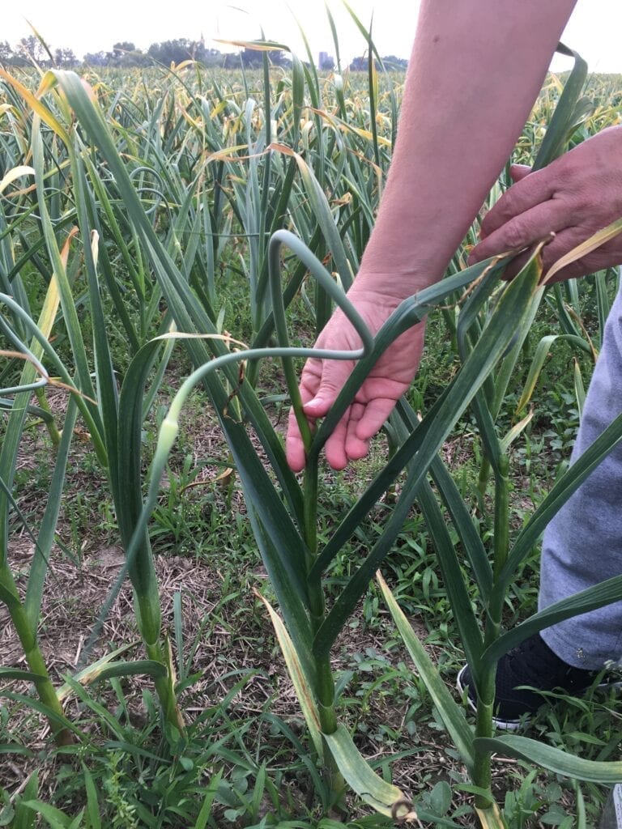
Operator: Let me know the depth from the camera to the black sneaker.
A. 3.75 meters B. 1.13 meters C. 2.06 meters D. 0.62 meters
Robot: B
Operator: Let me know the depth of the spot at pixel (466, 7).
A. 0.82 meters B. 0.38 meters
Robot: A
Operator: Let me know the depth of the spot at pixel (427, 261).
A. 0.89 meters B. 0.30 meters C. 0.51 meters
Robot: A
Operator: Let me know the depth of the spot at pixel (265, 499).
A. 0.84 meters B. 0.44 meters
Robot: A
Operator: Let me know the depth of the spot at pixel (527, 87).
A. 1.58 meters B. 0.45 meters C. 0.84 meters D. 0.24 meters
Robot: C
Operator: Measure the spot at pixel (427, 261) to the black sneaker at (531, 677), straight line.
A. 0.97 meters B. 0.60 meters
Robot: B
